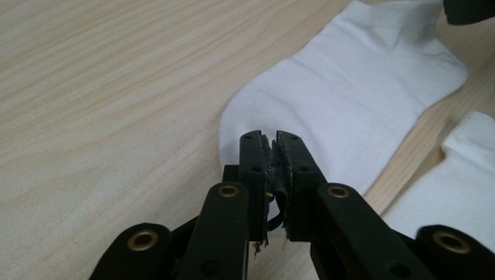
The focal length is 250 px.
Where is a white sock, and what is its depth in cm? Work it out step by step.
Location: (346, 95)
Opposite edges: (304, 48), (390, 157)
Apparent span = √((390 − 304)² + (157 − 48)²) = 139 px
Actual span ≈ 8.5 cm
Distance from the camera = focal length × actual span ÷ apparent span = 250 × 8.5 ÷ 139 = 15.3 cm
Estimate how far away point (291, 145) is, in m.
0.090
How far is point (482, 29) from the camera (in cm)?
20.1
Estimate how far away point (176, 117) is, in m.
0.133
